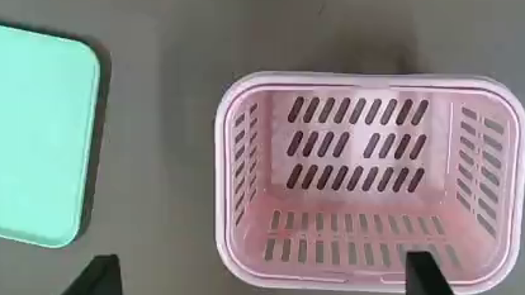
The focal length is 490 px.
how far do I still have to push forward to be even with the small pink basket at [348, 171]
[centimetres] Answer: 42.9 centimetres
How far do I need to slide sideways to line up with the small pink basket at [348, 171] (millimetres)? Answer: 71 millimetres right
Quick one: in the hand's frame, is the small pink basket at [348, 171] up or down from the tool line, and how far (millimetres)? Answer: 101 millimetres down
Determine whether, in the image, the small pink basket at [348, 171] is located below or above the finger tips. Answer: above
